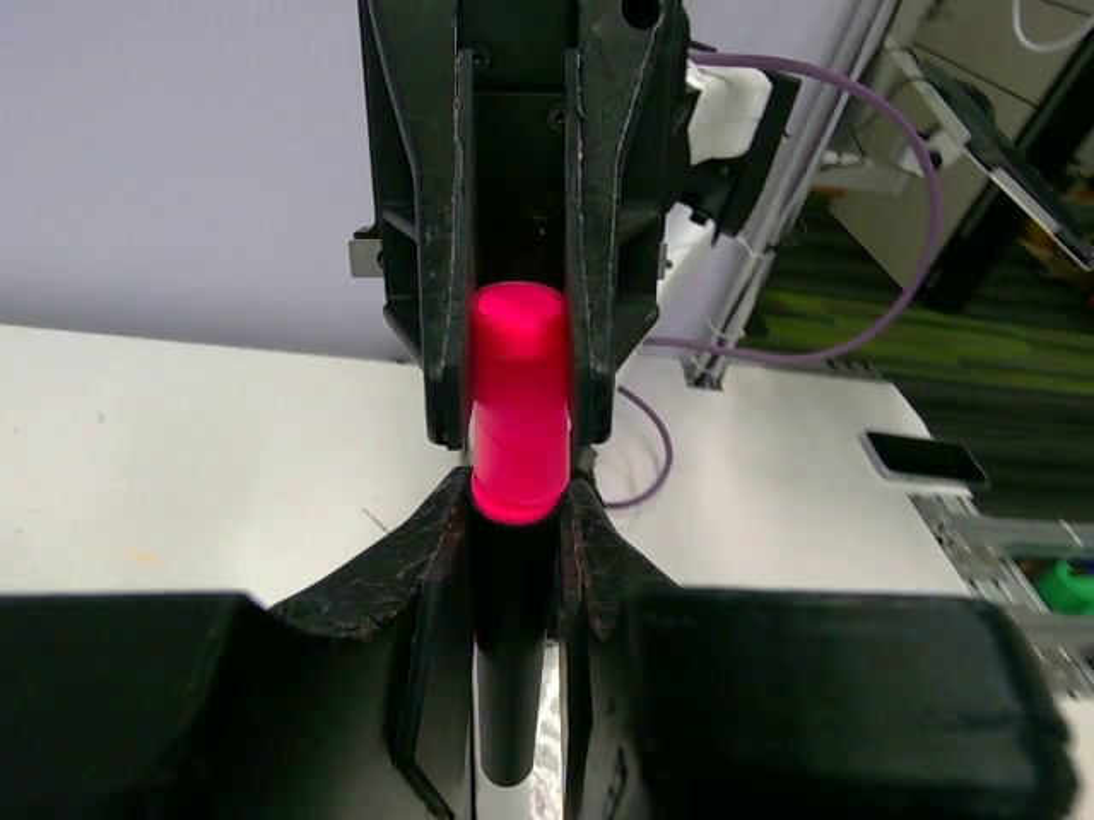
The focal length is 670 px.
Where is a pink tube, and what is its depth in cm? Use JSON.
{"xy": [518, 316], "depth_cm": 10.3}
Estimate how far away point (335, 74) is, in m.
0.596
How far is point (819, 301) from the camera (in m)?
2.866
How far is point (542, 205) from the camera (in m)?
0.162
